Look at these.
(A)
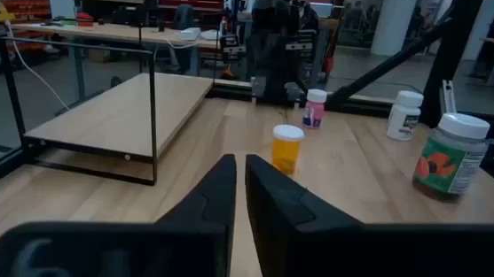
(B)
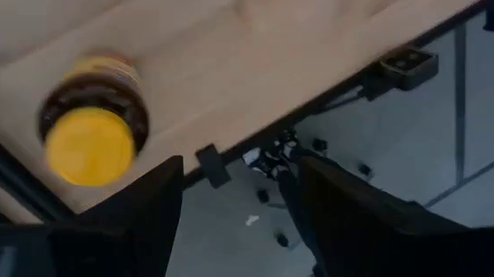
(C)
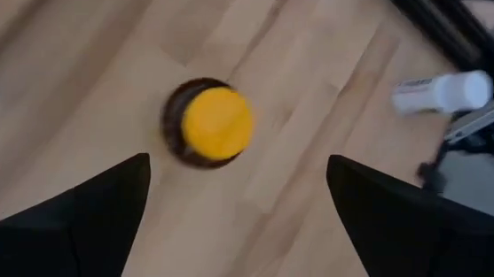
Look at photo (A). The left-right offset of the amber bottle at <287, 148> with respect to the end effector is 89 millimeters right.
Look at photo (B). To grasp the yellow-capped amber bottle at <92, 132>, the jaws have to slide left.
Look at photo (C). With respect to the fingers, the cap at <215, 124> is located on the left.
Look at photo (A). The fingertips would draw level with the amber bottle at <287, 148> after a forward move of 280 millimeters.
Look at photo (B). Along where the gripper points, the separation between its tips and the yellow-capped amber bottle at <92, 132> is 52 millimeters.
